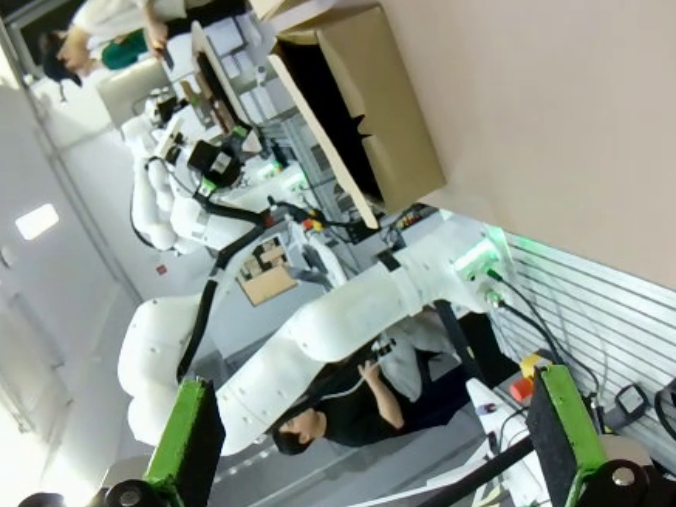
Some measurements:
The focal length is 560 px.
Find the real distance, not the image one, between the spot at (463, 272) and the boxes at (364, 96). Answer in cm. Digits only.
46

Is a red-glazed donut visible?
no

